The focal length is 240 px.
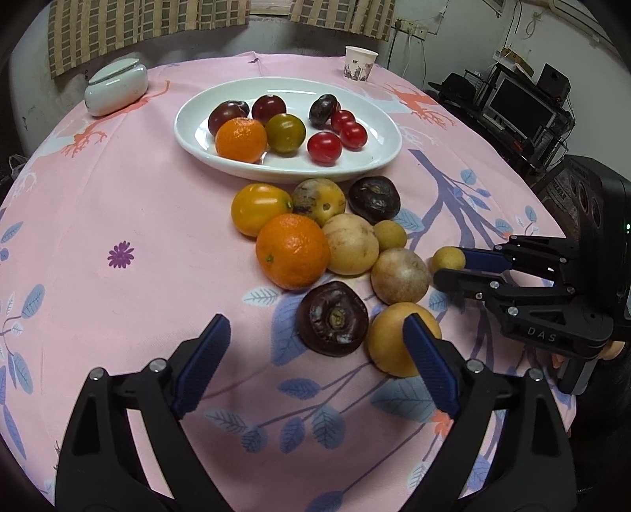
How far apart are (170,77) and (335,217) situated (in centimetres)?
51.3

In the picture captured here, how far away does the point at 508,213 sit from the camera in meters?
0.263

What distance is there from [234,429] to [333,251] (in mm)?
121

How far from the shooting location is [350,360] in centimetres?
13.2

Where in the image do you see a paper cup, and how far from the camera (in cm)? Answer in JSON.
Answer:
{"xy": [360, 63], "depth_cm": 39.4}

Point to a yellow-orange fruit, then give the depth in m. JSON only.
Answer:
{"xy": [394, 339], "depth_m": 0.120}

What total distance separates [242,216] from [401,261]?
106 millimetres

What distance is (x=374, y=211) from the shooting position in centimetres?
18.6

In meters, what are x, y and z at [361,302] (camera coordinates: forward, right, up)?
(0.138, 0.027, -0.031)

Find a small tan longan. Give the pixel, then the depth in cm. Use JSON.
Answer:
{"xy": [448, 259], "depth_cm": 16.4}

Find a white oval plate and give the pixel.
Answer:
[379,158]

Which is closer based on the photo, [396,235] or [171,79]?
[396,235]

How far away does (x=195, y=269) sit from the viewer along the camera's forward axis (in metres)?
0.148

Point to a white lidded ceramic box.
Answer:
(116, 88)

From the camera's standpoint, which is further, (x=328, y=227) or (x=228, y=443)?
(x=328, y=227)

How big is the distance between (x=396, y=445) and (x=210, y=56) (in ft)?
4.060

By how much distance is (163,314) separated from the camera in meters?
0.126

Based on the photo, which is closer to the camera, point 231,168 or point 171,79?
point 231,168

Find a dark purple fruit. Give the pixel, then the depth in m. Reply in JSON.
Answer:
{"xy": [332, 319], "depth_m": 0.128}

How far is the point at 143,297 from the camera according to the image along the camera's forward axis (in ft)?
0.421

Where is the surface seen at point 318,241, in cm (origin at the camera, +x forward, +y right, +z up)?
(13.8, 0.2, 0.5)

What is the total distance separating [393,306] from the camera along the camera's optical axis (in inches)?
5.38

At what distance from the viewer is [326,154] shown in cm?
20.9
